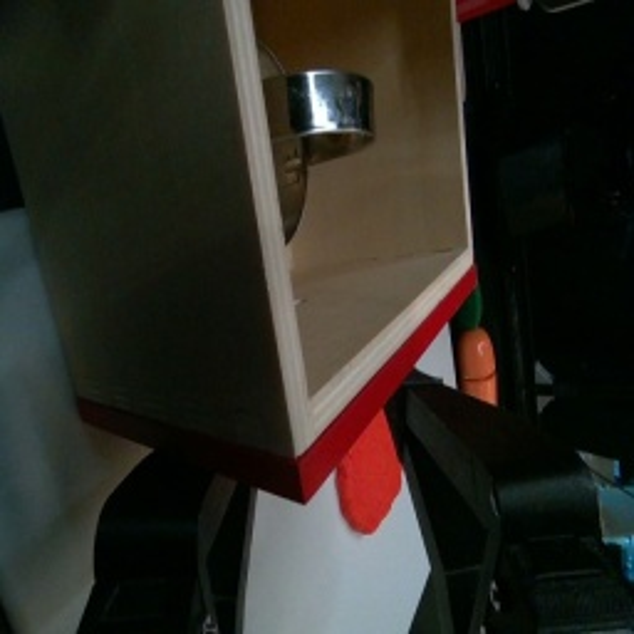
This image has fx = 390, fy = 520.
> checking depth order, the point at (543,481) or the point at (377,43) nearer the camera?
The nearer one is the point at (543,481).
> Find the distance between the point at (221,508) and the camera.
That's 0.084 meters.
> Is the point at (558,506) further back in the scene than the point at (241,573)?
no
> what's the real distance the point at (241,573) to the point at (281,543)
I'd say 0.055 meters.
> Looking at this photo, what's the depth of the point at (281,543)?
Around 0.154 meters.
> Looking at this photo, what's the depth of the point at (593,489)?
Close to 0.072 meters.
